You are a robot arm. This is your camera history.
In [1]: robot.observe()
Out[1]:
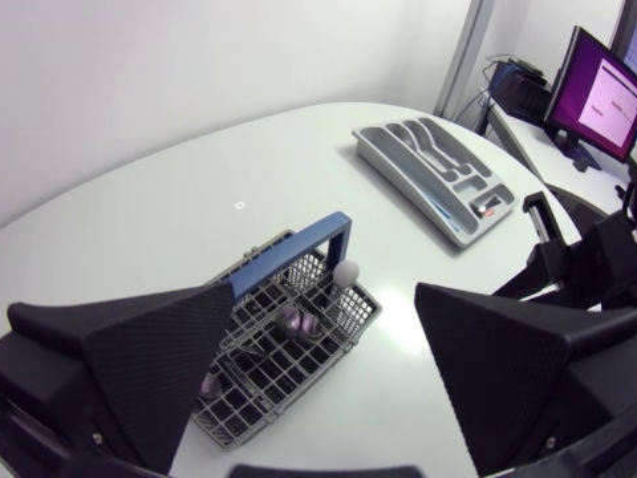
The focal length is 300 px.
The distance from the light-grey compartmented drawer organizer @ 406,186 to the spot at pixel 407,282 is 20.9 centimetres.
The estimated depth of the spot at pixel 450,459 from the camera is 29.9 centimetres.
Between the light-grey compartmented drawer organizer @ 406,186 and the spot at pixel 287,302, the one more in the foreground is the spot at pixel 287,302.
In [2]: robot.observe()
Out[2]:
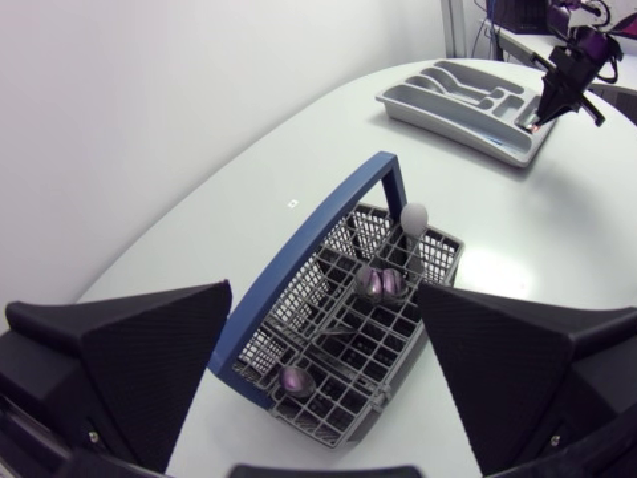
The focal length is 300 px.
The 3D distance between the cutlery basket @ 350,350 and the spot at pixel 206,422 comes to 25.0 centimetres.
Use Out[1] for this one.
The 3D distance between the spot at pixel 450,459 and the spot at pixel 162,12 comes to 88.4 centimetres.
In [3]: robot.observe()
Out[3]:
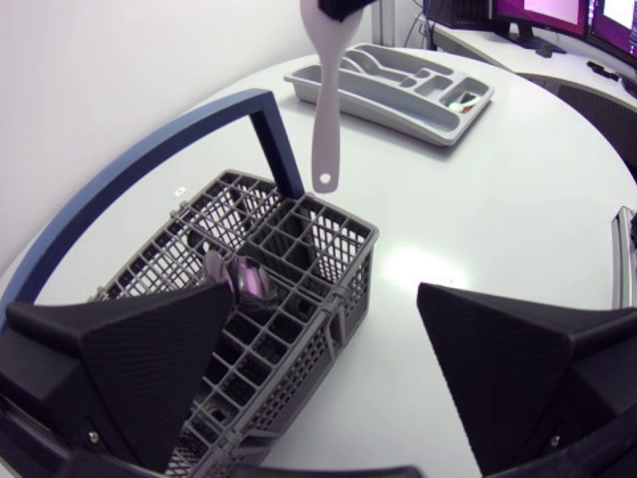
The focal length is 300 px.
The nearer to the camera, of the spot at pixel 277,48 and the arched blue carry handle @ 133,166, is the arched blue carry handle @ 133,166.
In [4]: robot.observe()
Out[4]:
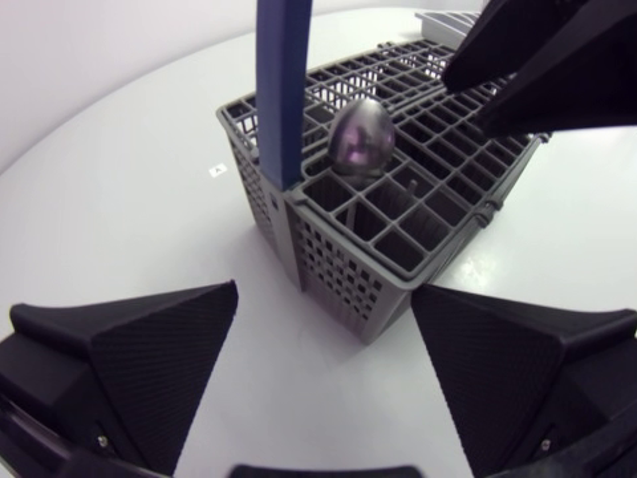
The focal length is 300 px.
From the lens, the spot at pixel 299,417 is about 17.9 centimetres away.
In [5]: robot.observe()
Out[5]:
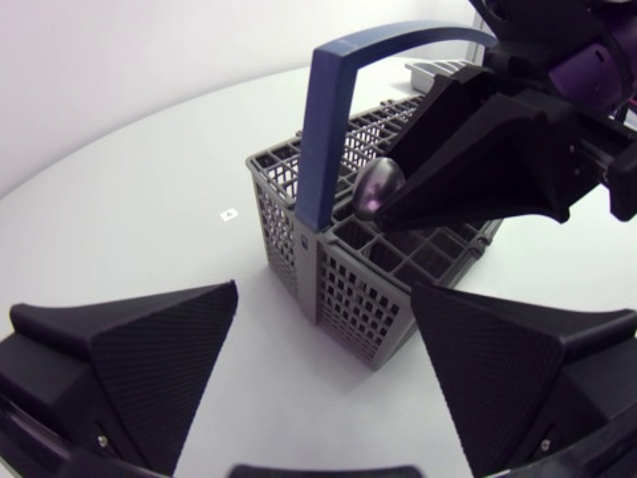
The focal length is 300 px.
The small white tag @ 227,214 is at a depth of 32.9 centimetres.
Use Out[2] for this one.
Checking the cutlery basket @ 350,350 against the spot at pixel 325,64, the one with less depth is the cutlery basket @ 350,350.
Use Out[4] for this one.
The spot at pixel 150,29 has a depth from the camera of 40.2 centimetres.
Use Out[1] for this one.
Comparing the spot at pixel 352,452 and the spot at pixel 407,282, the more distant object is the spot at pixel 407,282.
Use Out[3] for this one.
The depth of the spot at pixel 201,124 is 12.3 centimetres.
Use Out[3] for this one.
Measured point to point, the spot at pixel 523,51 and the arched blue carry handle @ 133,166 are 130.8 centimetres apart.
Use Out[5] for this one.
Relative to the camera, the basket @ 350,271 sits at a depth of 15.4 centimetres.
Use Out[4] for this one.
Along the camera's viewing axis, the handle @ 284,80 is 8.6 centimetres out.
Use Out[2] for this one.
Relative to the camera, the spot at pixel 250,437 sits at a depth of 30.7 centimetres.
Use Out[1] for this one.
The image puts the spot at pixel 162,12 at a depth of 39.9 centimetres.
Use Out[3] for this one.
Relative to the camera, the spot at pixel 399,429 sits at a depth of 21.2 centimetres.
